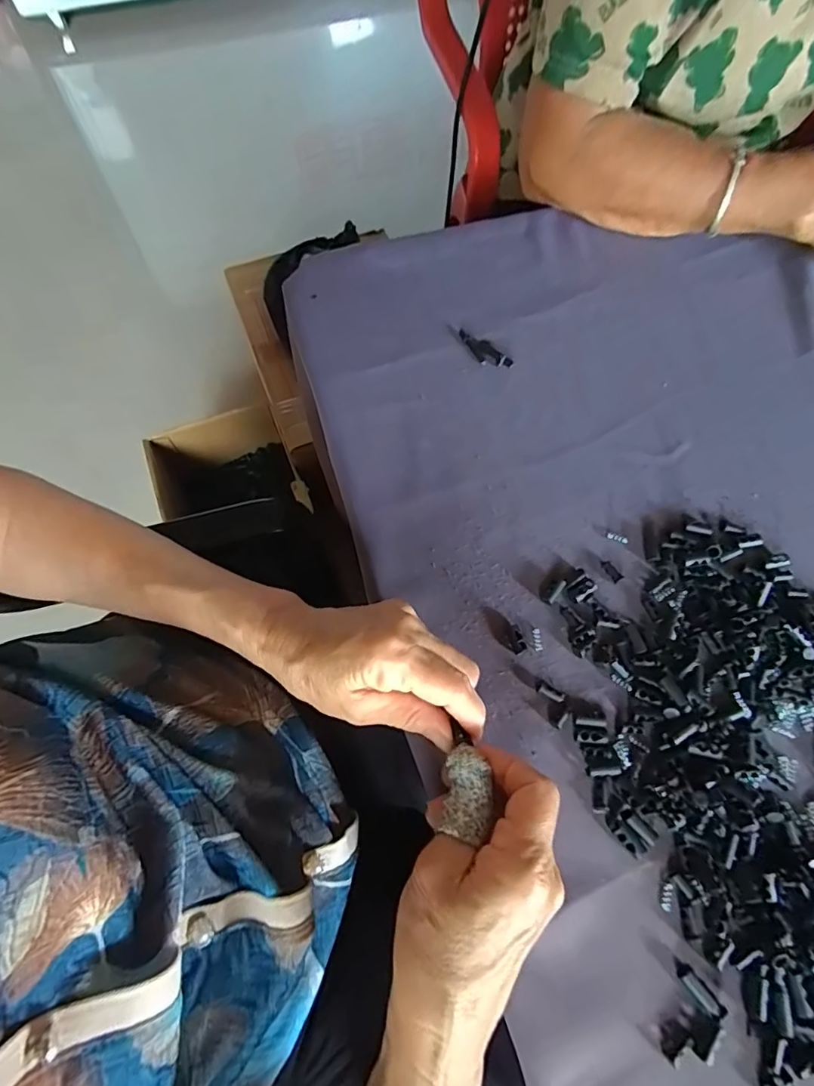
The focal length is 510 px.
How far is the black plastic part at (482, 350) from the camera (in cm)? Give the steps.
Opposite edges: (459, 329), (508, 368)
Real span ≈ 4.9 cm
Span in the image = √((508 − 459)² + (368 − 329)²) = 63 px
Distance from the camera = focal length × real span ÷ span in the image = 510 × 4.9 ÷ 63 = 39.7 cm
